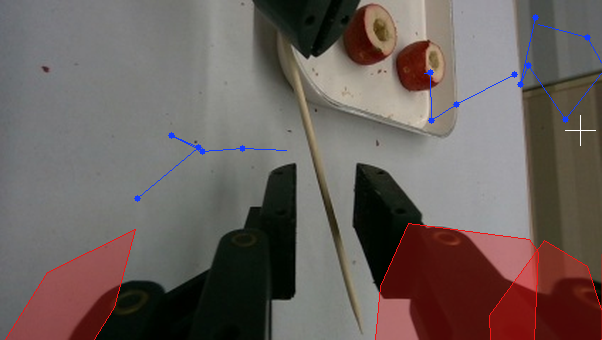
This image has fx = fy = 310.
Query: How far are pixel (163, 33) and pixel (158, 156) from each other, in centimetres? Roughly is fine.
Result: 4
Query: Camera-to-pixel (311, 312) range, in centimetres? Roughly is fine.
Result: 14
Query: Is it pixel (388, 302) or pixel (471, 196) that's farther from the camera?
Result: pixel (471, 196)
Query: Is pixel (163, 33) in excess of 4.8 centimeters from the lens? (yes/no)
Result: Yes.
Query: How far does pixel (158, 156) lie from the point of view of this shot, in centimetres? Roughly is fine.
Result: 11
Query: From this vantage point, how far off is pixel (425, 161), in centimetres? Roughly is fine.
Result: 22
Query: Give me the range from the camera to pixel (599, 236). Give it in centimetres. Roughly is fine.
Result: 90
